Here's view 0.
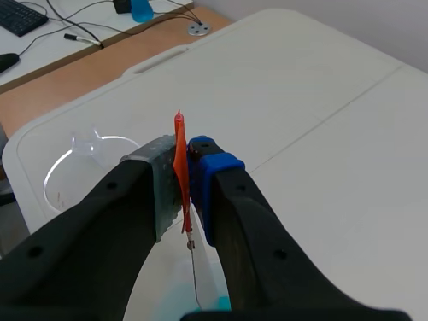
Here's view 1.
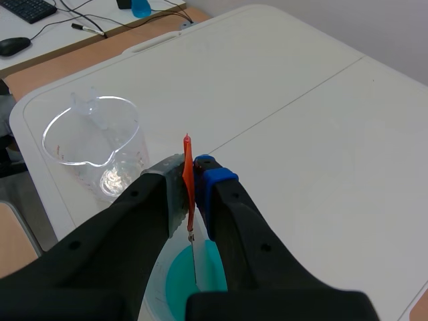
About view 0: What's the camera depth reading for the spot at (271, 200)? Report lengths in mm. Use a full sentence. Measured from the camera, the spot at (271, 200) is 376 millimetres away.
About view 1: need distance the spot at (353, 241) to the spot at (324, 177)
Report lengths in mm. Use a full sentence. Going straight from the spot at (353, 241) to the spot at (324, 177) covers 80 millimetres.
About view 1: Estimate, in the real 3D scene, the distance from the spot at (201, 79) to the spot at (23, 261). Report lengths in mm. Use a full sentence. The distance of the spot at (201, 79) from the spot at (23, 261) is about 456 millimetres.
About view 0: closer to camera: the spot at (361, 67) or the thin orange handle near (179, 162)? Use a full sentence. Of the spot at (361, 67) and the thin orange handle near (179, 162), the lower depth value goes to the thin orange handle near (179, 162).
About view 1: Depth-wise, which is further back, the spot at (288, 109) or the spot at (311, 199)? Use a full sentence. Comparing how far the spot at (288, 109) and the spot at (311, 199) are from the camera, the farther is the spot at (288, 109).
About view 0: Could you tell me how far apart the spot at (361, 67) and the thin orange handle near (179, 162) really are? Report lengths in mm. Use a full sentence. The real-world distance between the spot at (361, 67) and the thin orange handle near (179, 162) is approximately 471 millimetres.
